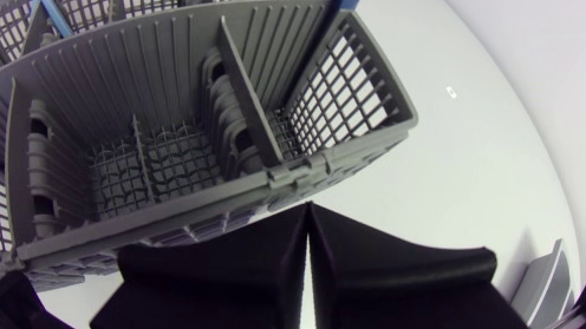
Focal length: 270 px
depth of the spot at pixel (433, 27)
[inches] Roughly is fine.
15 in
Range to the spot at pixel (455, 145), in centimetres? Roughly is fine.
28 cm
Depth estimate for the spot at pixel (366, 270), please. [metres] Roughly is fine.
0.04 m
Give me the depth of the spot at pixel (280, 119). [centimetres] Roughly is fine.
22 cm
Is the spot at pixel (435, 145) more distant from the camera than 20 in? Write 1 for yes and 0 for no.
0
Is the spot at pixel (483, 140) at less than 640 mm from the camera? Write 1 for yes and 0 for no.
1
